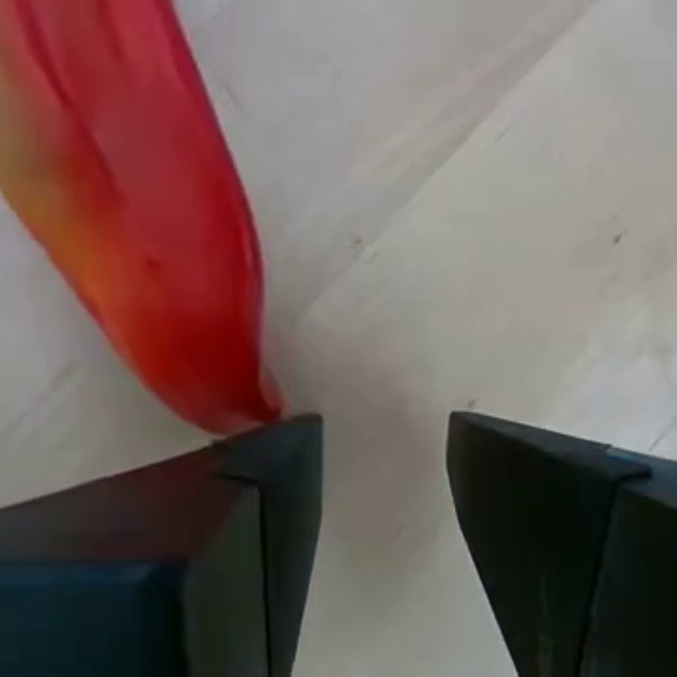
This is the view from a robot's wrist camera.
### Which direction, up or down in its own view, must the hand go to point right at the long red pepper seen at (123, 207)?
up

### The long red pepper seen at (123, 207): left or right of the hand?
left

